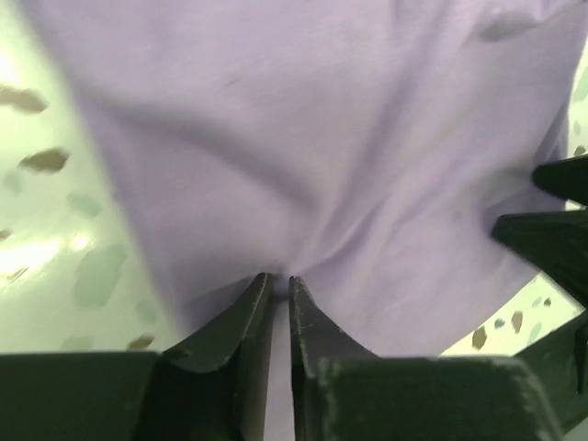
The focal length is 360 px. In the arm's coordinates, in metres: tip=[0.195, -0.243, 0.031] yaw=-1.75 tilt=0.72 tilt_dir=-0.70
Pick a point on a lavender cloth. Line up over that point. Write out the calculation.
Lavender cloth: pixel (342, 144)
Where the gripper would land: (277, 279)
Offset right in the image ≈ 0.030 m
Offset up in the image ≈ 0.055 m
Image right, in the arm's axes = (cos(yaw), sin(yaw)) = (cos(-1.75), sin(-1.75)) = (-0.178, -0.984)
Image up, in the arm's axes = (-sin(yaw), cos(yaw)) = (0.984, -0.178)
Move = offset right × image right + offset up × image up = 0.030 × (-0.178, -0.984) + 0.055 × (0.984, -0.178) = (0.049, -0.039) m
Target = tip + move = (0.195, -0.243) + (0.049, -0.039) = (0.244, -0.282) m
Distance to move = √(0.049² + (-0.039)²) = 0.063 m
Already lined up (within 0.02 m)? 0.063 ≥ 0.02, so no
